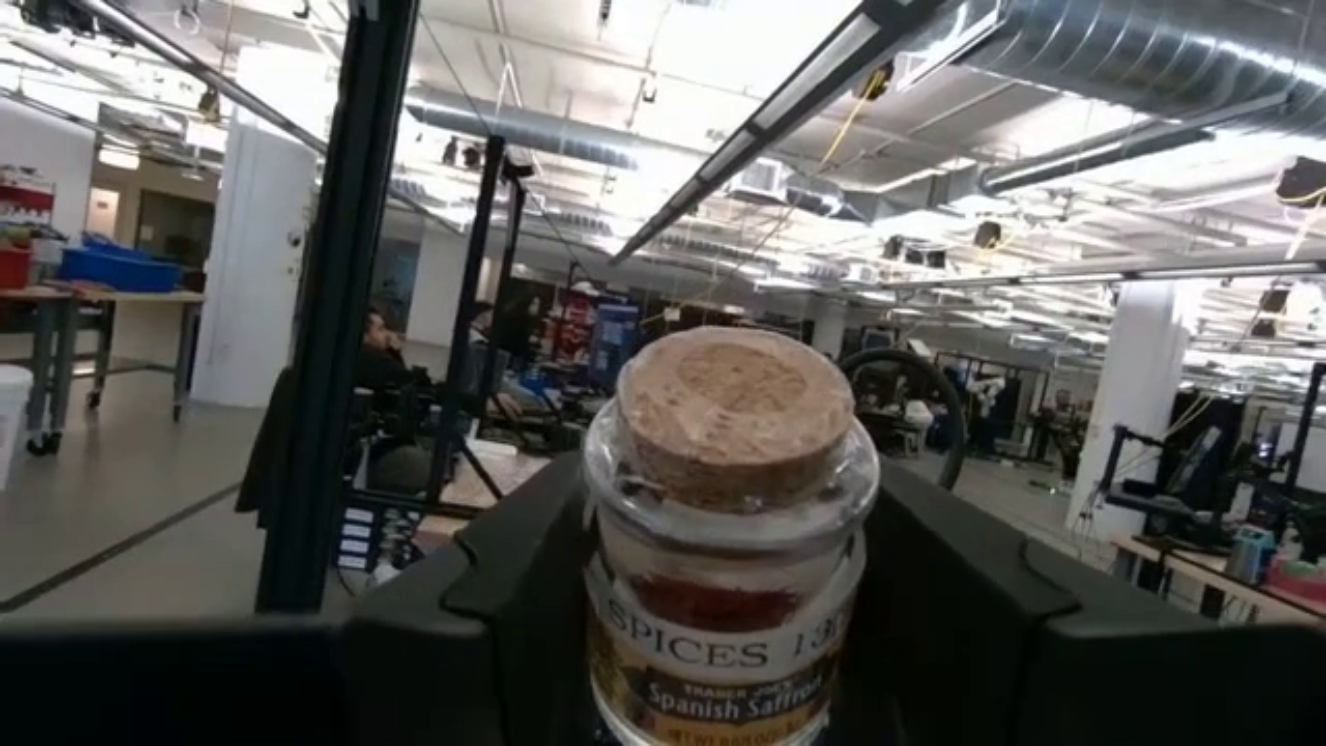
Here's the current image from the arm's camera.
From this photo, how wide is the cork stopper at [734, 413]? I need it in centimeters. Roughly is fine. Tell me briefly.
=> The width of the cork stopper at [734, 413] is 3 centimeters.
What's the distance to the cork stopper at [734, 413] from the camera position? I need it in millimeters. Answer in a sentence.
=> The range from the camera to the cork stopper at [734, 413] is 86 millimeters.
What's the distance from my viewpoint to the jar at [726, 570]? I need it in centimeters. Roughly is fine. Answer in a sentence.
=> The jar at [726, 570] lies at roughly 8 centimeters from the camera.
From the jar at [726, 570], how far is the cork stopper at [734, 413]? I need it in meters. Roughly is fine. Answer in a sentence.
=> The segment joining the jar at [726, 570] and the cork stopper at [734, 413] has a length of 0.02 meters.
